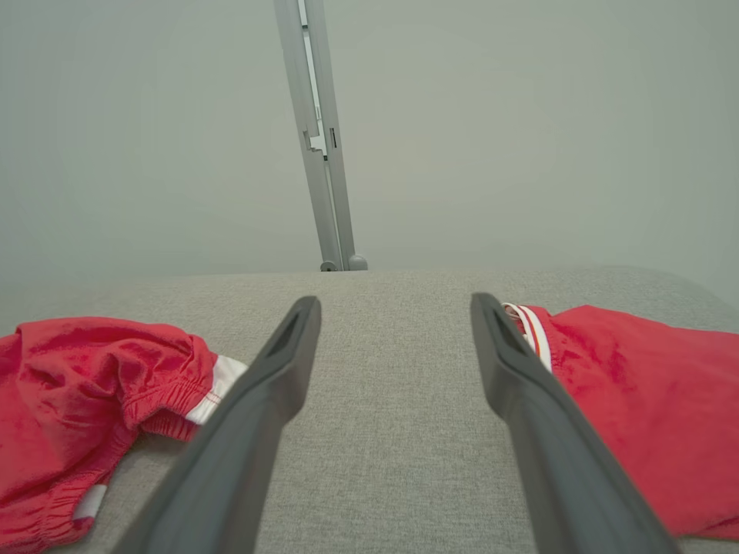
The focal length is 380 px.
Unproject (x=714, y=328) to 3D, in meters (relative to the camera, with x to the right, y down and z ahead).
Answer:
(0.321, 0.049, 0.334)

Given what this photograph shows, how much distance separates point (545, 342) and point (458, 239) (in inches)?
20.29

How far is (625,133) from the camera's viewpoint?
2.087 ft

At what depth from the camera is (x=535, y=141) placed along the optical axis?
0.665 metres

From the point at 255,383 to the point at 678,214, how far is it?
873 mm

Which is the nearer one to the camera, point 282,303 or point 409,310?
point 409,310

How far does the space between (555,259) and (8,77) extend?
1149 millimetres

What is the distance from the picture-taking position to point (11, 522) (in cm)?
20.6

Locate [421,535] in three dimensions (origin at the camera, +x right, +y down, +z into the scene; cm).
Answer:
(2.9, 14.1, 20.5)

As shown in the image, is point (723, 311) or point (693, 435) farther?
point (723, 311)

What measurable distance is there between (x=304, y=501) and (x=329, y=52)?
66.8 cm

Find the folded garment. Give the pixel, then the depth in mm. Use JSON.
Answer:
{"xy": [697, 416], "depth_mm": 214}

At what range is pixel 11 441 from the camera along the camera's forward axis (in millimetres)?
245

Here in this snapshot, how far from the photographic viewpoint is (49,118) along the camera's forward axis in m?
0.756

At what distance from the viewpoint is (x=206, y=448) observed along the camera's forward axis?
6.4 centimetres

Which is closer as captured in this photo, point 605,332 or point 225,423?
point 225,423

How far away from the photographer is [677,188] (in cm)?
66.6

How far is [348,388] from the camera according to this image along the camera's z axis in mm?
299
